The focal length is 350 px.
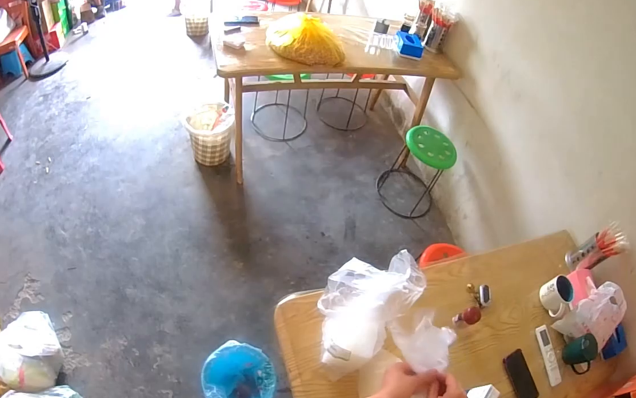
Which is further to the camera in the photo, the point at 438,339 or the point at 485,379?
the point at 485,379

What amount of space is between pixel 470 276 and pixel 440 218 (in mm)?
1017

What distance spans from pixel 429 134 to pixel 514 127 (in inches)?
17.57

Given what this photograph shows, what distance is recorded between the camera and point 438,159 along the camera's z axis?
165.5cm

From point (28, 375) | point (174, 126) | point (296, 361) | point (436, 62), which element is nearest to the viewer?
point (296, 361)

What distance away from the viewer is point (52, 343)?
1043mm

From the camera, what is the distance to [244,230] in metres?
1.67

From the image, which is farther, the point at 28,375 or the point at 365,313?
the point at 28,375

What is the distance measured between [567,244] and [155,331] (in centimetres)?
169.8

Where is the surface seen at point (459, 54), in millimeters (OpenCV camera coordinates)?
(730, -763, 1609)

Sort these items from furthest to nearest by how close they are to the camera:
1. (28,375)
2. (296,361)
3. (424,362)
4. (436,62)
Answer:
(436,62) > (28,375) > (296,361) > (424,362)

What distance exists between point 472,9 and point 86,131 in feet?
7.41

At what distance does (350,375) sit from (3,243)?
6.078 ft

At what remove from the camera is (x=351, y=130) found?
2208 mm

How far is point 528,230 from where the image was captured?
1.39 metres

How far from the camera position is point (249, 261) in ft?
5.22

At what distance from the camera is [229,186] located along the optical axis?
1.81 metres

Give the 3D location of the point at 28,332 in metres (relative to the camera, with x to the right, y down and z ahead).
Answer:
(-1.228, 0.522, 1.029)

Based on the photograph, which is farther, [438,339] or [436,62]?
[436,62]

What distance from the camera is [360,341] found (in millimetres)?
648

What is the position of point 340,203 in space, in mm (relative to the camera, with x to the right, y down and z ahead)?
(121, 23, 1881)

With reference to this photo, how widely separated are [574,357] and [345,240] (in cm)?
120.2

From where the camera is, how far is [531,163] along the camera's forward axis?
52.01 inches
